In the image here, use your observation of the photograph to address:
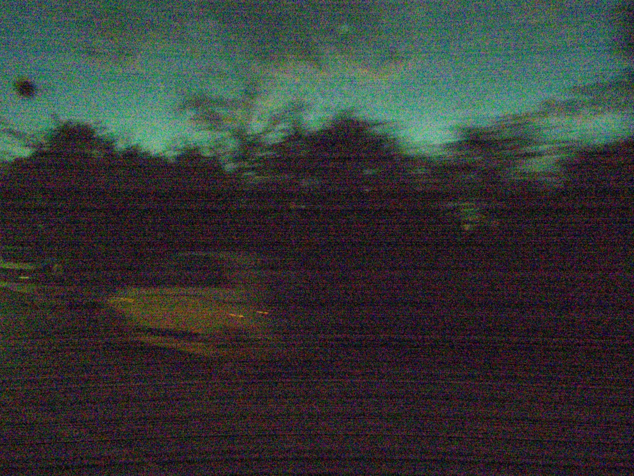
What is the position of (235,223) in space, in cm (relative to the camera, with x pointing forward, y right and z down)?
(1025, -213, -37)

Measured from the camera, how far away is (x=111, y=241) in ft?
53.0

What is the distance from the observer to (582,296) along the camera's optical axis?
6837 millimetres

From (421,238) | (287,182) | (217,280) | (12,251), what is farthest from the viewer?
(12,251)

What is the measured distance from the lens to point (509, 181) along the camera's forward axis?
6.64 meters

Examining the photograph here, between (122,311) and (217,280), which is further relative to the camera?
(122,311)

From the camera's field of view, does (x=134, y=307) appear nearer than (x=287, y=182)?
Yes

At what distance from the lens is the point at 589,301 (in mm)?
7494

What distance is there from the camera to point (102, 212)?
1381 centimetres

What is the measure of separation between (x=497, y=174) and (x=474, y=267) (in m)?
1.73

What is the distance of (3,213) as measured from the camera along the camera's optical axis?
19631 millimetres

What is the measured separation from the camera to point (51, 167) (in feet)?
52.0

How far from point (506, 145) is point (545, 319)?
317 centimetres

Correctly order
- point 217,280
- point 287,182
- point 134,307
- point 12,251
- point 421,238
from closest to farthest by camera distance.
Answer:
point 217,280 < point 134,307 < point 421,238 < point 287,182 < point 12,251

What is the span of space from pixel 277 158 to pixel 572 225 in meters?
5.93

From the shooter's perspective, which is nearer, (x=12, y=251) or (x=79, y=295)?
(x=79, y=295)

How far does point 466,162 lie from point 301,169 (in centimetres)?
421

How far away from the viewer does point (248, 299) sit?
4.59m

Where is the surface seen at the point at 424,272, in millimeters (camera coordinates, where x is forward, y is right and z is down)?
(8168, 2262, 693)

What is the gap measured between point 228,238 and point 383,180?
21.7 ft

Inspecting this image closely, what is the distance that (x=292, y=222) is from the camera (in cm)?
1015

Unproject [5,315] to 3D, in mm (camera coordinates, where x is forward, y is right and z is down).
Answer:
(9387, -7496, 1788)

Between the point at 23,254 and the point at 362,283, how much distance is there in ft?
77.4
